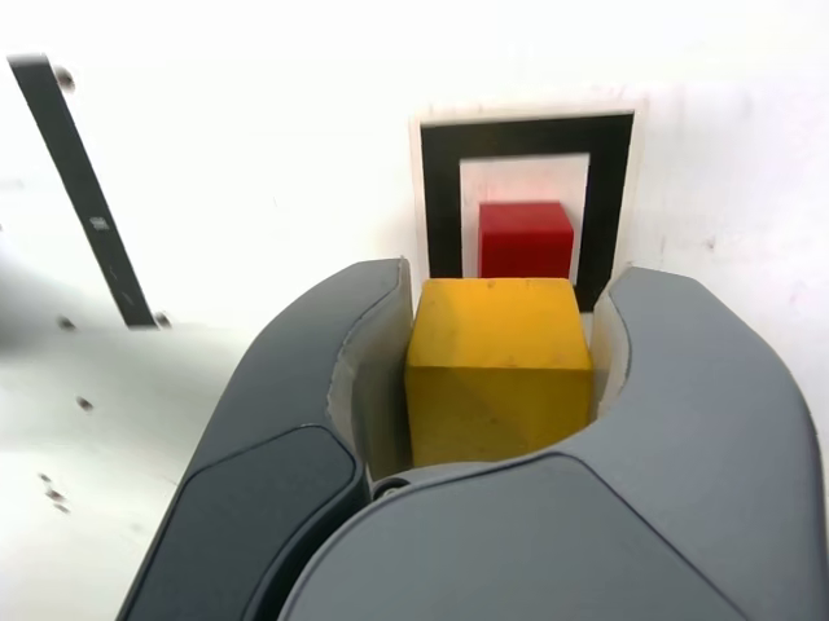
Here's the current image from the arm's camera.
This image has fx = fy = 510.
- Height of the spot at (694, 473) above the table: 20.5 cm.
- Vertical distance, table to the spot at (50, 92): 0.0 cm.
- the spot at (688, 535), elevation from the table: 21.3 cm.
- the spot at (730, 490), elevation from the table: 20.7 cm.
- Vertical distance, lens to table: 24.8 cm.
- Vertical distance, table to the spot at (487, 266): 3.9 cm.
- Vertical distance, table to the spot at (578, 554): 21.5 cm.
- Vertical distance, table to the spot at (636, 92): 0.0 cm.
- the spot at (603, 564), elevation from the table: 21.6 cm.
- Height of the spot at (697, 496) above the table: 20.8 cm.
